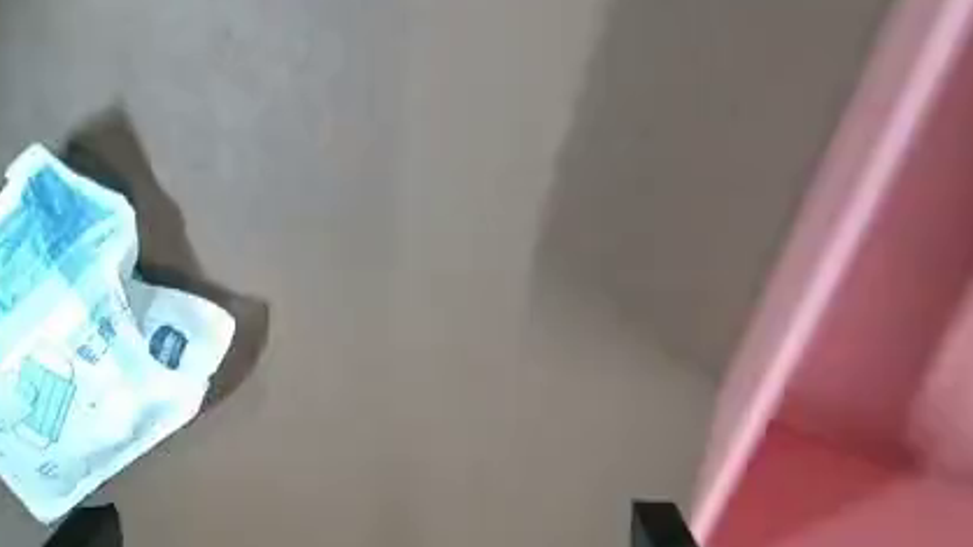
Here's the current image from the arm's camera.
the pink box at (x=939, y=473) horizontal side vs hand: right
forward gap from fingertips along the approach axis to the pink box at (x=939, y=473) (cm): 16.5
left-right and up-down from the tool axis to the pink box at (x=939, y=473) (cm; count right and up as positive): (19.2, -6.5)
